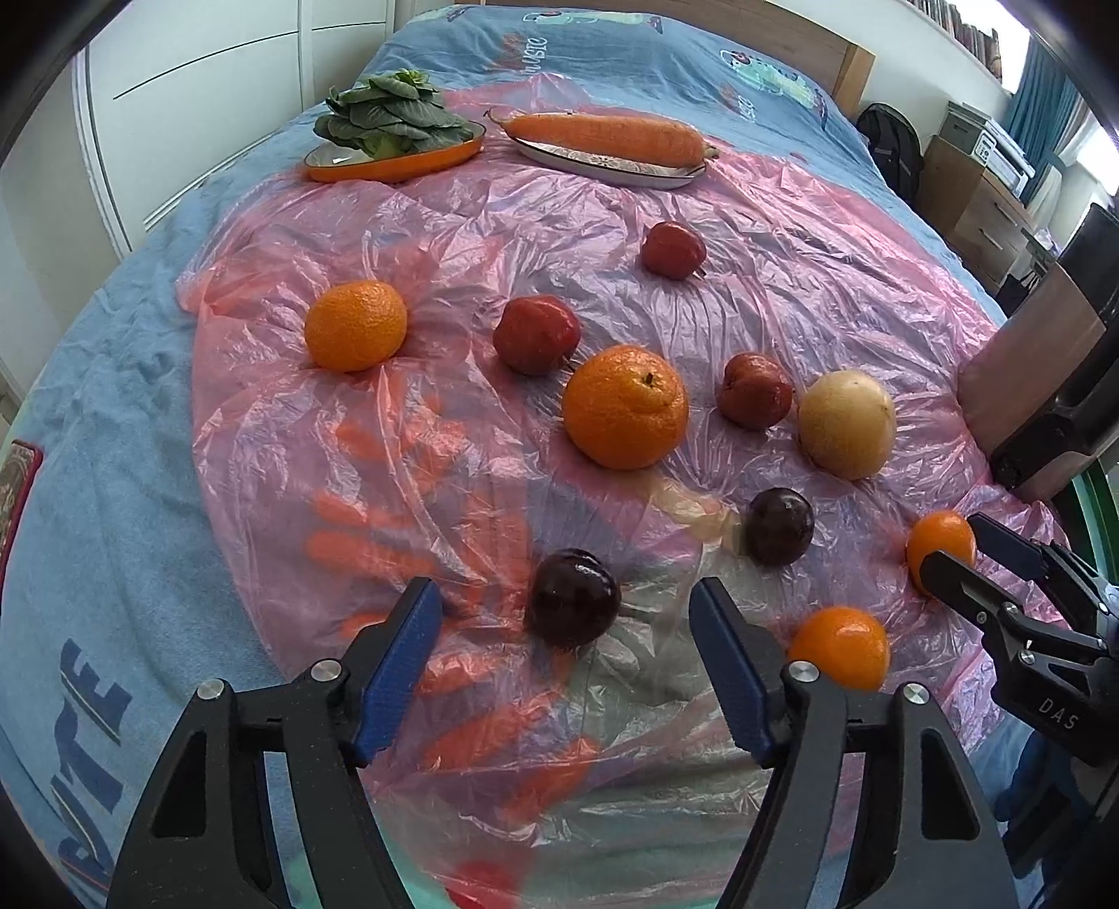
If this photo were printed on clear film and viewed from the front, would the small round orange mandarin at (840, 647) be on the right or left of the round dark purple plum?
Right
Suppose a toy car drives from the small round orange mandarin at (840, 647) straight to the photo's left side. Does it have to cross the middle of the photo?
Yes
